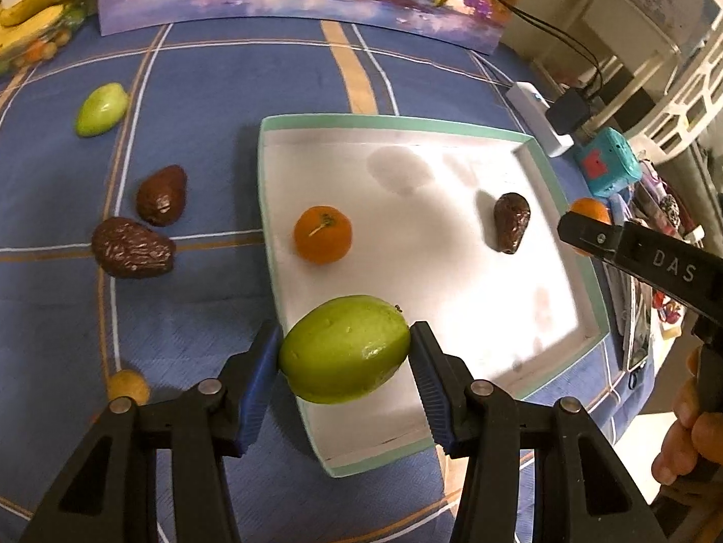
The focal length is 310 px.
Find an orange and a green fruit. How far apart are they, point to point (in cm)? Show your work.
Orange: at (324, 233), depth ≈ 17.9 cm
Green fruit: at (346, 348), depth ≈ 9.6 cm
Gap across the image ≈ 4.1 cm
Depth gap = 17.9 - 9.6 = 8.3 cm
Distance = √(gap across the image² + depth gap²) = √(4.1² + 8.3²) = 9.3 cm
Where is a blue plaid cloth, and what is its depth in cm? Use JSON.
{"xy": [91, 328], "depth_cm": 14.7}
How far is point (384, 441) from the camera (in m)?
0.168
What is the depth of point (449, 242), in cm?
23.5
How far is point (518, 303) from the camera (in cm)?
23.1
